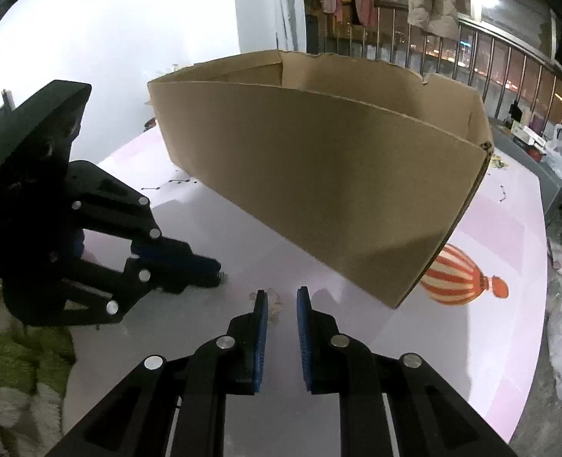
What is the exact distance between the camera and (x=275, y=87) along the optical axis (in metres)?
0.093

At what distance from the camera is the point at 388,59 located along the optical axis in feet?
5.335

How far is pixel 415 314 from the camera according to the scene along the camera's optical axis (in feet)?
0.420

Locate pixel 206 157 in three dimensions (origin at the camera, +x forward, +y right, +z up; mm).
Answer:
(189, -63, 61)

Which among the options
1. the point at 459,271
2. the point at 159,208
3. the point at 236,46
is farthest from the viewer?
the point at 236,46

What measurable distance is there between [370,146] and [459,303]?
132 millimetres

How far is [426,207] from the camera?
0.260 ft

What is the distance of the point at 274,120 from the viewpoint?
107 mm

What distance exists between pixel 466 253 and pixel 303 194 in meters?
0.150

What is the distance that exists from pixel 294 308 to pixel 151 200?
0.189m

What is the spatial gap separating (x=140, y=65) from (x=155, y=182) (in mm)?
1482

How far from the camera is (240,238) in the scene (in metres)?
0.182

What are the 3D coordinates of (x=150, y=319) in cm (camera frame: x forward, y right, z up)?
(13.7, -9.0, -6.2)

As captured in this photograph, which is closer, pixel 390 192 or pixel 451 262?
pixel 390 192

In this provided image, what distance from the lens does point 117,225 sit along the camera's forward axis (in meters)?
0.124

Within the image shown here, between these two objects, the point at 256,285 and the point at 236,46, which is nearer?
the point at 256,285

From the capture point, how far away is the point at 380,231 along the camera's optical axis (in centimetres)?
10.5

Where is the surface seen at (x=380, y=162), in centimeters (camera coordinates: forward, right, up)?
(8.3, 3.8, 2.6)

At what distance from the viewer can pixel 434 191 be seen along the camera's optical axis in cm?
7.3

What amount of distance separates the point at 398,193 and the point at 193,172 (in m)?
0.213

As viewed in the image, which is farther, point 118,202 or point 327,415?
point 118,202

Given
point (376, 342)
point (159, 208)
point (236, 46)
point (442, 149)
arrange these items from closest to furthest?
point (442, 149), point (376, 342), point (159, 208), point (236, 46)

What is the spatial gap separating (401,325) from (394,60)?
93.69 inches
